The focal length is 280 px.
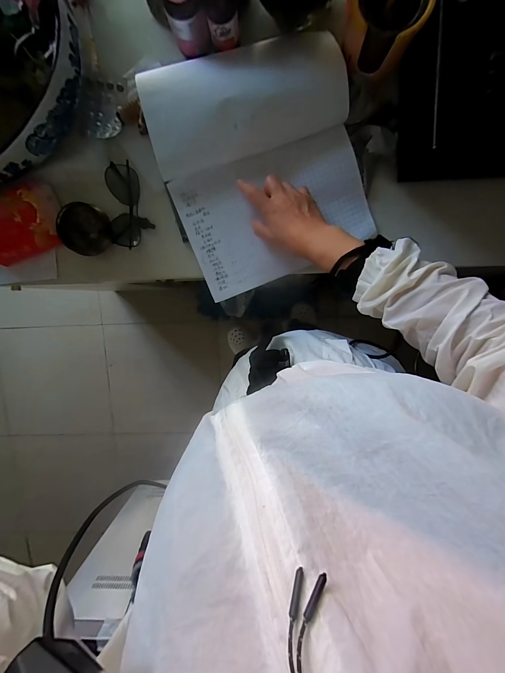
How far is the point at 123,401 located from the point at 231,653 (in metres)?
1.661

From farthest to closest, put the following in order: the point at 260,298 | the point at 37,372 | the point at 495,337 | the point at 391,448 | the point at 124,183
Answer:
the point at 37,372
the point at 260,298
the point at 124,183
the point at 495,337
the point at 391,448

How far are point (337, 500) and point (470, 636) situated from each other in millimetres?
69

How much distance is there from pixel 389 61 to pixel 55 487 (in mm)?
2172

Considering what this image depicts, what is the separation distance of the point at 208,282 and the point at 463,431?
39.6 centimetres

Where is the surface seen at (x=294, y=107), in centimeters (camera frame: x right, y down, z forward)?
(6.1, -33.3, 41.0)

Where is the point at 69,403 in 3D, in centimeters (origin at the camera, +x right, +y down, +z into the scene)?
(-102.4, 37.6, 158.3)

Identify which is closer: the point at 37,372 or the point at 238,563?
the point at 238,563

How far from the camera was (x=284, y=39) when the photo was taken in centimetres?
42.8

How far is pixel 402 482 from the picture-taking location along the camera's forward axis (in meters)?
0.152

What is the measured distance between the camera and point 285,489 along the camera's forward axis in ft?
0.549

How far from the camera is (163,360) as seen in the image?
1.722 metres

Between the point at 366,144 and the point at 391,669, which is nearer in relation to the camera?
the point at 391,669

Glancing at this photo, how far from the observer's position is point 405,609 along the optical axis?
0.367 ft

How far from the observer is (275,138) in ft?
1.411

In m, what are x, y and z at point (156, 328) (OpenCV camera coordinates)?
(-0.556, -0.048, 1.631)

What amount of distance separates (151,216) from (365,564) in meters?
0.532

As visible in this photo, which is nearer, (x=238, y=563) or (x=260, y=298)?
(x=238, y=563)

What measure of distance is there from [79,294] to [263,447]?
155.4 cm

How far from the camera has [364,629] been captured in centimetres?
11.2

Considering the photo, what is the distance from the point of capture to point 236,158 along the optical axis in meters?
0.442

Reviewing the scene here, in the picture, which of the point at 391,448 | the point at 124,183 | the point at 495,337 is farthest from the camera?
the point at 124,183

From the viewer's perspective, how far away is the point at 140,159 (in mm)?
478
